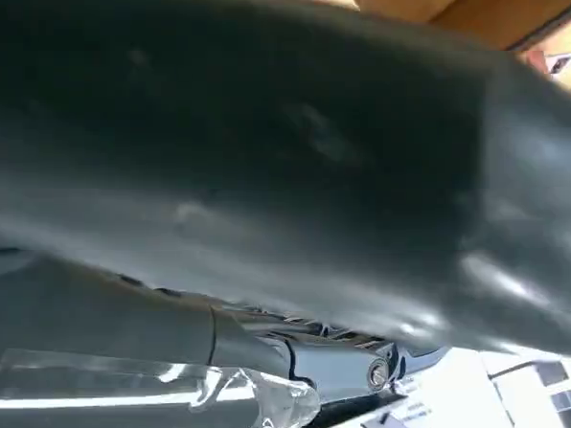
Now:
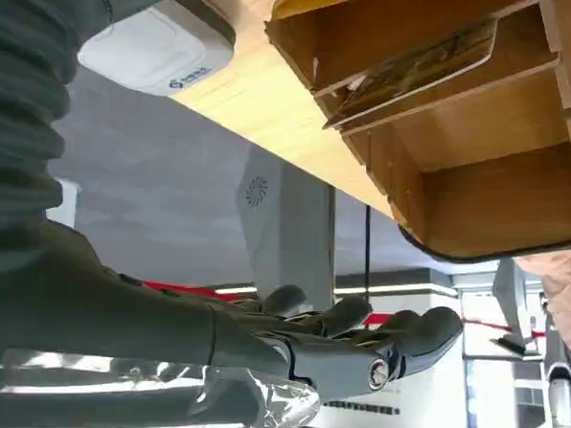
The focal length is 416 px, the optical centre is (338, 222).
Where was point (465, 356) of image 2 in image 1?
[490, 376]
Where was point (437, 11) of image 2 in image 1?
out of view
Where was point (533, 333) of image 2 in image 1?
hidden
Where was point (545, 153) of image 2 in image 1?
out of view
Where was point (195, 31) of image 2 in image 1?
out of view
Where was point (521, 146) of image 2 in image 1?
out of view
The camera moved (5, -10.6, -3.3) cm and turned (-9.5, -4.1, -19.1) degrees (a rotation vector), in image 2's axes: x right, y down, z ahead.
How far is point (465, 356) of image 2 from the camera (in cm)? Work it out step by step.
Same point in image 1: (490, 376)
Lens distortion: small
With the camera's turn undone = (490, 376) rotated by (9.5, 4.1, 19.1) degrees = (468, 349)
Disparity in y = 349 - 356 = -7 px, too small to triangulate
Depth by eye ≈ 505.2 cm
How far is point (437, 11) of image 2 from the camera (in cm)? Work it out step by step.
Same point in image 1: out of view, so can't triangulate
Depth by eye ≈ 15.7 cm
